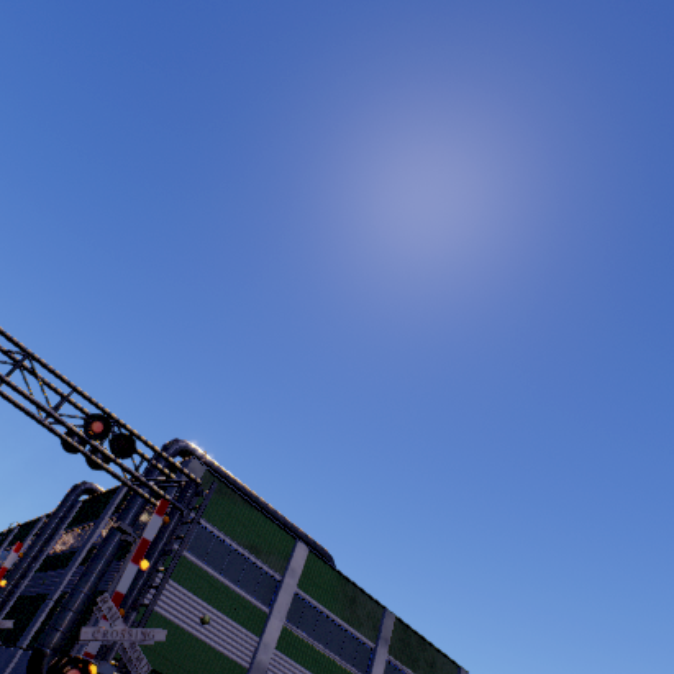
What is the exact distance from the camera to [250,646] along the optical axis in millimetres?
24738

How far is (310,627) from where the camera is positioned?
2783 cm

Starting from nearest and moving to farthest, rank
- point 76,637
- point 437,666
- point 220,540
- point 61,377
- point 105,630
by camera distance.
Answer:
point 105,630 → point 61,377 → point 76,637 → point 220,540 → point 437,666

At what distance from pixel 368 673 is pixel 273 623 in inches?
304

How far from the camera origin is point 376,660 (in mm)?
29816

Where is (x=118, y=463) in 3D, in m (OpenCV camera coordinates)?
(-5.66, 3.36, 12.89)

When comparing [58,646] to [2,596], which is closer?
[58,646]

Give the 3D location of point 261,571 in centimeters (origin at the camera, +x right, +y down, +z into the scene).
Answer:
(-410, 1274, 2693)

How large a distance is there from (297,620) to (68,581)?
12742mm

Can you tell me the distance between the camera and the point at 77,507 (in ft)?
117

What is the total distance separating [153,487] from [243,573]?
603 inches

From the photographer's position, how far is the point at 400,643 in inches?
1257

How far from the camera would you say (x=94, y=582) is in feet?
70.3

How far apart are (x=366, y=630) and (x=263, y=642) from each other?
7.88 metres

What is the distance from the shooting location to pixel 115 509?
29.7 metres

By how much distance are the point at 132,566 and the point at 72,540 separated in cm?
2517

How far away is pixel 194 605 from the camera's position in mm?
23509

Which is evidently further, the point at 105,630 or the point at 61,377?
the point at 61,377

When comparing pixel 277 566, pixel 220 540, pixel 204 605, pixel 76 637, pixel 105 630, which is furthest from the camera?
pixel 277 566

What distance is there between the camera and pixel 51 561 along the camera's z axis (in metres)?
31.2

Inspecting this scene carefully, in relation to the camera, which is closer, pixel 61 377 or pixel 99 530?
pixel 61 377

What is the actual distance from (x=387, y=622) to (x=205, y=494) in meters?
22.7

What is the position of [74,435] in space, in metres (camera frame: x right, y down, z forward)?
(-7.17, 2.78, 13.53)
